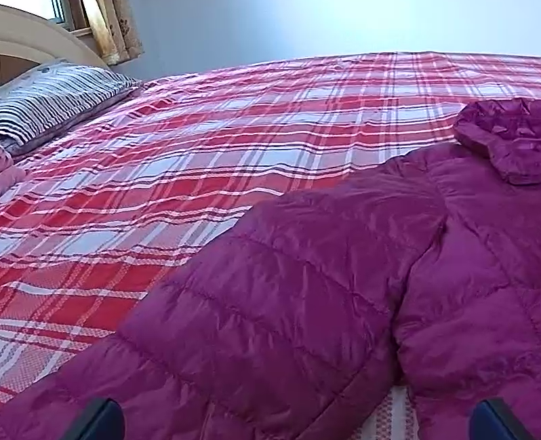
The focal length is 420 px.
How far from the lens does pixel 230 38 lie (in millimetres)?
2191

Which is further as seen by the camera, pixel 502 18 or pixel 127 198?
pixel 502 18

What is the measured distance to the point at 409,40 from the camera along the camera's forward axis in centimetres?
201.8

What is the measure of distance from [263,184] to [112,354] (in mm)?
262

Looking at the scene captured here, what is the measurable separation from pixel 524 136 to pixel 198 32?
85.57 inches

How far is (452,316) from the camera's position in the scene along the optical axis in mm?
187

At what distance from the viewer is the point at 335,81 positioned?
2.743ft

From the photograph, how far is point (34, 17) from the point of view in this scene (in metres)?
1.22

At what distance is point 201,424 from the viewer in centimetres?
17.3

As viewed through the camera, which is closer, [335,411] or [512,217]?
[335,411]

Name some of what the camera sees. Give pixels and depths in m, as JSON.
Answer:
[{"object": "striped pillow", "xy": [41, 103], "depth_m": 0.961}, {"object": "red-and-white plaid sheet", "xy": [169, 191], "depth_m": 0.460}]

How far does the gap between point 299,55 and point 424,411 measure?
2.25 m

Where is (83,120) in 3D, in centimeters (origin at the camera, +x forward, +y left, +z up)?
(110.6, 54.0, 30.2)

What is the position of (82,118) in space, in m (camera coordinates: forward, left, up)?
(1.096, 0.540, 0.304)

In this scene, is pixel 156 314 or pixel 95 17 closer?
pixel 156 314

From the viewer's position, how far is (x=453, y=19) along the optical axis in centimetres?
190.5

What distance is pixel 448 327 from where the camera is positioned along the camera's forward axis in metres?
0.18

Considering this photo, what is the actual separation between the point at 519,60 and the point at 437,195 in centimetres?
112.1
